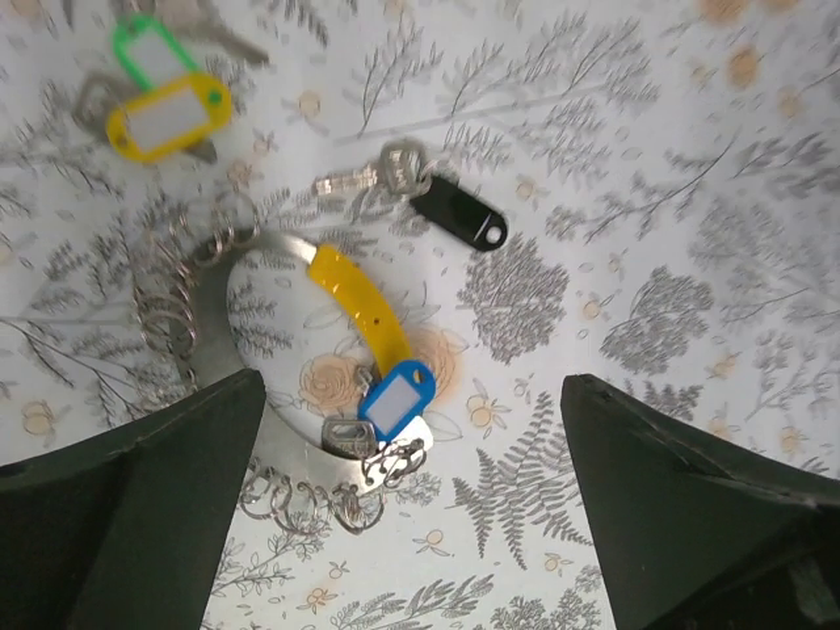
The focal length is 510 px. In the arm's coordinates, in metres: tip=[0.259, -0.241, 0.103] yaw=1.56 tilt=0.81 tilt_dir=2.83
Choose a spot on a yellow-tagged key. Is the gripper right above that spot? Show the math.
Yellow-tagged key: at (176, 114)
Going straight down, the gripper lands at: (354, 340)
Error right in the picture ≈ -0.071 m
Error up in the picture ≈ 0.093 m
Picture right, in the arm's axes = (cos(yaw), sin(yaw)) = (cos(1.56), sin(1.56)) = (0.011, 1.000)
Picture up, in the arm's axes = (-sin(yaw), cos(yaw)) = (-1.000, 0.011)
Move = error right × picture right + error up × picture up = -0.071 × (0.011, 1.000) + 0.093 × (-1.000, 0.011) = (-0.094, -0.070) m
New position = tip + move = (0.259, -0.241) + (-0.094, -0.070) = (0.165, -0.311) m
Length of the move = √((-0.094)² + (-0.070)²) = 0.117 m
Lined up (within 0.02 m)? 0.117 ≥ 0.02, so no
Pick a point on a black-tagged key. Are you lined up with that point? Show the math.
Black-tagged key: at (448, 206)
Going straight down, the gripper lands at: (354, 340)
Error right in the picture ≈ 0.041 m
Error up in the picture ≈ 0.061 m
Picture right, in the arm's axes = (cos(yaw), sin(yaw)) = (cos(1.56), sin(1.56)) = (0.011, 1.000)
Picture up, in the arm's axes = (-sin(yaw), cos(yaw)) = (-1.000, 0.011)
Move = error right × picture right + error up × picture up = 0.041 × (0.011, 1.000) + 0.061 × (-1.000, 0.011) = (-0.061, 0.042) m
New position = tip + move = (0.259, -0.241) + (-0.061, 0.042) = (0.198, -0.199) m
Length of the move = √((-0.061)² + 0.042²) = 0.074 m
Lined up (within 0.02 m)? 0.074 ≥ 0.02, so no
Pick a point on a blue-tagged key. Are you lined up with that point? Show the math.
Blue-tagged key: at (407, 390)
Going straight down, the gripper lands at: (354, 340)
Error right in the picture ≈ 0.019 m
Error up in the picture ≈ -0.020 m
Picture right, in the arm's axes = (cos(yaw), sin(yaw)) = (cos(1.56), sin(1.56)) = (0.011, 1.000)
Picture up, in the arm's axes = (-sin(yaw), cos(yaw)) = (-1.000, 0.011)
Move = error right × picture right + error up × picture up = 0.019 × (0.011, 1.000) + (-0.020) × (-1.000, 0.011) = (0.020, 0.019) m
New position = tip + move = (0.259, -0.241) + (0.020, 0.019) = (0.279, -0.222) m
Length of the move = √(0.020² + 0.019²) = 0.028 m
Lined up (within 0.02 m)? 0.028 ≥ 0.02, so no
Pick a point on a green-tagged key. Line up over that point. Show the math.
Green-tagged key: at (147, 49)
Going straight down, the gripper lands at: (354, 340)
Error right in the picture ≈ -0.080 m
Error up in the picture ≈ 0.117 m
Picture right, in the arm's axes = (cos(yaw), sin(yaw)) = (cos(1.56), sin(1.56)) = (0.011, 1.000)
Picture up, in the arm's axes = (-sin(yaw), cos(yaw)) = (-1.000, 0.011)
Move = error right × picture right + error up × picture up = -0.080 × (0.011, 1.000) + 0.117 × (-1.000, 0.011) = (-0.118, -0.079) m
New position = tip + move = (0.259, -0.241) + (-0.118, -0.079) = (0.141, -0.320) m
Length of the move = √((-0.118)² + (-0.079)²) = 0.142 m
Lined up to begin with (within 0.02 m)? 0.142 ≥ 0.02, so no
